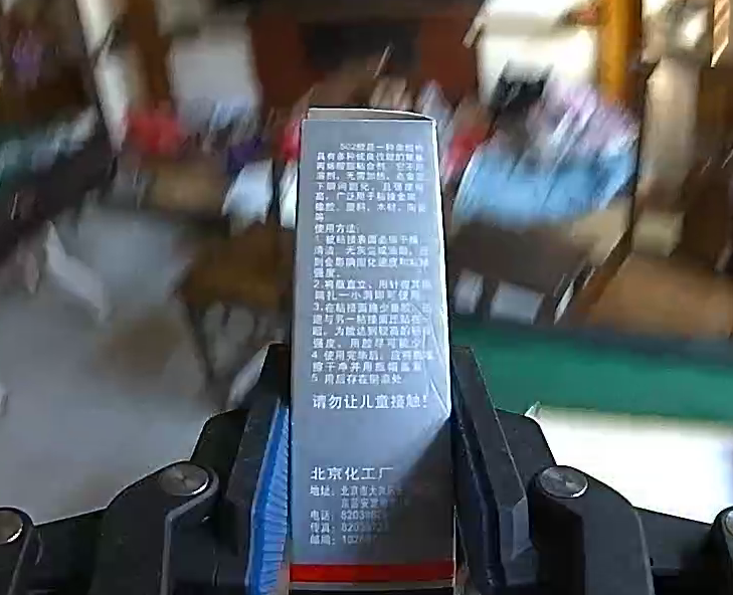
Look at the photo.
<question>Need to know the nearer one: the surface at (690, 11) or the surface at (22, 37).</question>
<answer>The surface at (690, 11).</answer>
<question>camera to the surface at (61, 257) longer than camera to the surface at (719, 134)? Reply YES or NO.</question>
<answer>YES.</answer>
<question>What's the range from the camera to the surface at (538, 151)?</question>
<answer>2.00 metres.</answer>
